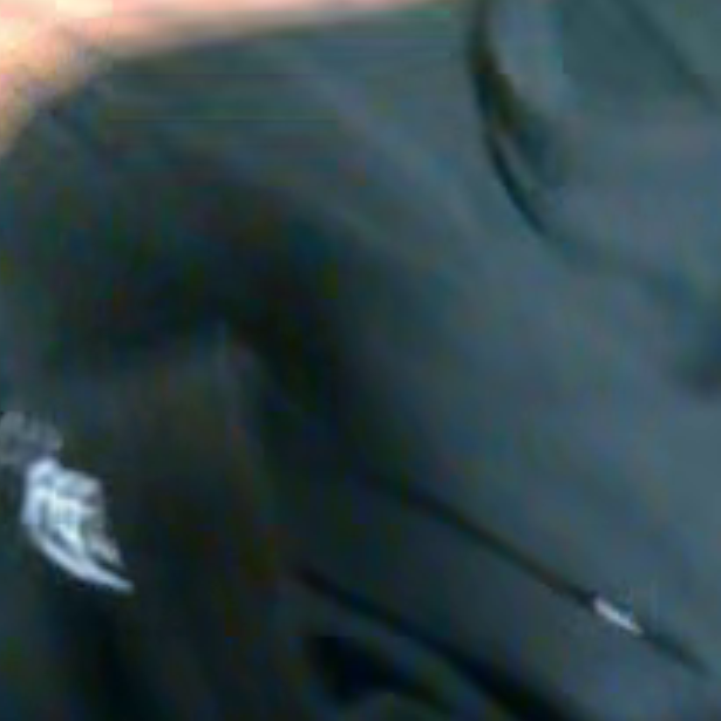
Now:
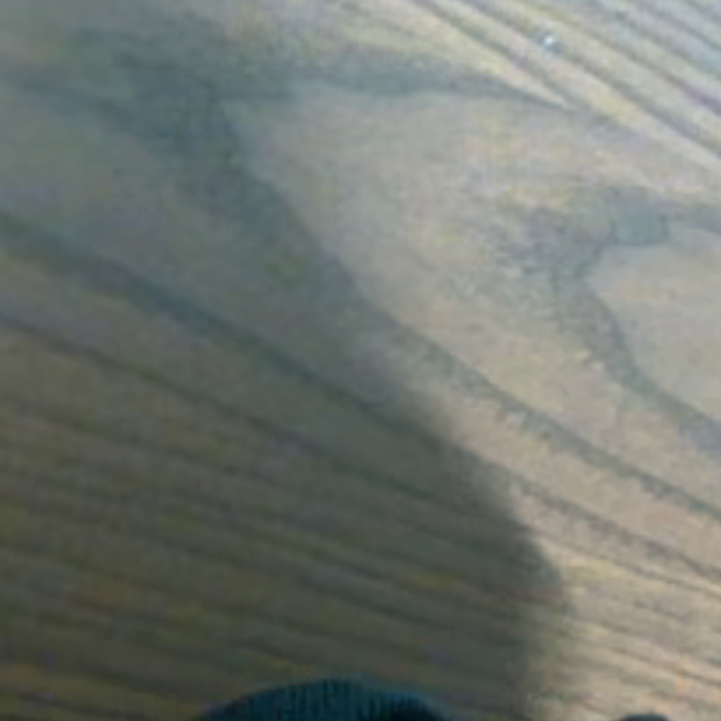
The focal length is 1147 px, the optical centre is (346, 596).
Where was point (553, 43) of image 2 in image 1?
out of view
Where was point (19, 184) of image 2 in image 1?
out of view
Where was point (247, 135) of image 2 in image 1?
out of view
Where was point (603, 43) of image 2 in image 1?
out of view
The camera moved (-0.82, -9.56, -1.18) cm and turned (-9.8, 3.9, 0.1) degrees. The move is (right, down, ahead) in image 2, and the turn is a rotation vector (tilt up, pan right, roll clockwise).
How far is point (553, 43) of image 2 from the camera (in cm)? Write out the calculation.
Match in image 1: out of view, so can't triangulate
Depth ≈ 25.7 cm
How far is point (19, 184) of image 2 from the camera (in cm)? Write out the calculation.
Match in image 1: out of view, so can't triangulate
Depth ≈ 20.8 cm
